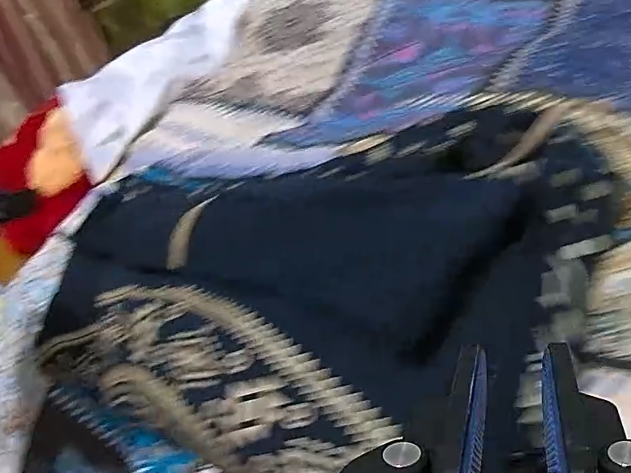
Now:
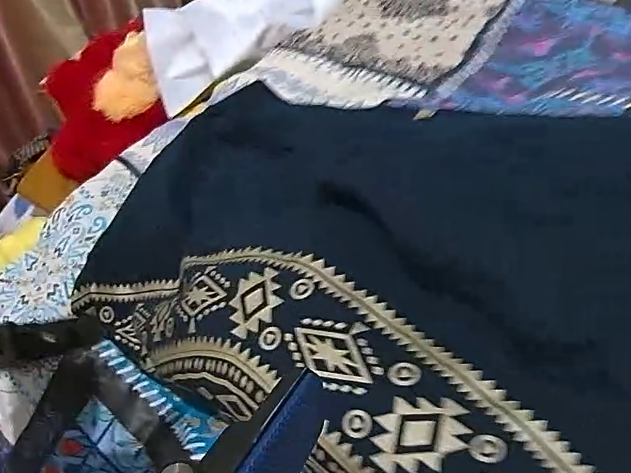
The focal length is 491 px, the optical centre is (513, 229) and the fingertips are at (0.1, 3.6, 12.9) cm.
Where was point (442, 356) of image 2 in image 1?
[270, 344]
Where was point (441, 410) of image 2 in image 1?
[266, 388]
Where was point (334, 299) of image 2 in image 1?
[197, 315]
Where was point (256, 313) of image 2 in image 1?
[147, 337]
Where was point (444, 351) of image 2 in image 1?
[272, 340]
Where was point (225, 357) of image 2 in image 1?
[136, 377]
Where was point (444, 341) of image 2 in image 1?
[272, 334]
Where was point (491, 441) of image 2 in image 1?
[305, 407]
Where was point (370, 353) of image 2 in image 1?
[218, 352]
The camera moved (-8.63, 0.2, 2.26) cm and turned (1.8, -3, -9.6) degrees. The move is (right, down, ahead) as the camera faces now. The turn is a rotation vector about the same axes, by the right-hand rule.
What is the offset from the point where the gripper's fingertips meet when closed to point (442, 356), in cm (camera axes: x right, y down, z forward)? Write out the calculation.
In image 1: (270, 344)
Lens distortion: too large to triangulate
Depth: about 20.6 cm
Right of the camera: about -3.0 cm
Down from the camera: about 5.5 cm
From the fingertips = (right, down, depth) - fingertips = (-3.0, 5.5, 20.6) - (0.1, 3.6, 12.9) = (-3.1, 1.9, 7.7) cm
Would closing now pinch that exact spot? no
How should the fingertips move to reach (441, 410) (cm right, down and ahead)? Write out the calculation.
In image 1: (266, 388)
Lens distortion: too large to triangulate
Depth: about 18.8 cm
Right of the camera: about -2.9 cm
Down from the camera: about 7.3 cm
From the fingertips = (right, down, depth) - fingertips = (-2.9, 7.3, 18.8) - (0.1, 3.6, 12.9) = (-3.0, 3.7, 5.9) cm
Would closing now pinch that exact spot? no
